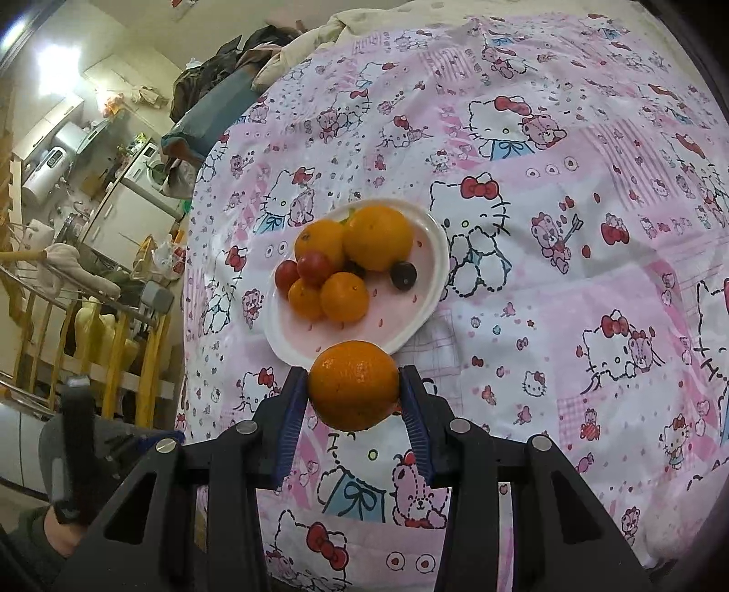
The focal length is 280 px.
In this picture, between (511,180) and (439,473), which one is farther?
(511,180)

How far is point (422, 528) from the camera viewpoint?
144mm

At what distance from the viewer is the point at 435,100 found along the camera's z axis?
324 millimetres

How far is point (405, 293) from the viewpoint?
9.81 inches

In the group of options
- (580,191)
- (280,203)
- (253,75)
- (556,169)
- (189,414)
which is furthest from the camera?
(253,75)

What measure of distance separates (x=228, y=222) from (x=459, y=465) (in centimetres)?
47.2

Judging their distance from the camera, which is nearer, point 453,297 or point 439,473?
point 439,473

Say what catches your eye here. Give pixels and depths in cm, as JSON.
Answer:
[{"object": "white plate", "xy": [428, 301], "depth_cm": 21.0}, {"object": "orange mandarin", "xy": [353, 385], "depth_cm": 10.9}, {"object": "pink cartoon-cat tablecloth", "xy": [570, 255], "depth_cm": 17.7}]

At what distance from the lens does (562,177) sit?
0.614 feet

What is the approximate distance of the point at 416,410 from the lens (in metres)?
0.09

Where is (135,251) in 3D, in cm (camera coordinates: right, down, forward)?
(-187.6, -45.0, 185.9)

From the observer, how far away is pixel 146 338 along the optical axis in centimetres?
168.1

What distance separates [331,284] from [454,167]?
0.610 feet

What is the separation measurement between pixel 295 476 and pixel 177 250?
2.04m

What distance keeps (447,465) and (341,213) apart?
0.971ft

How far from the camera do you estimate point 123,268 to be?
173.7 centimetres

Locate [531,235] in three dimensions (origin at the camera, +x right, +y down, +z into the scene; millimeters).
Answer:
(148, -56, 195)

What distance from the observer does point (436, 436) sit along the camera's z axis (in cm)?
7.4
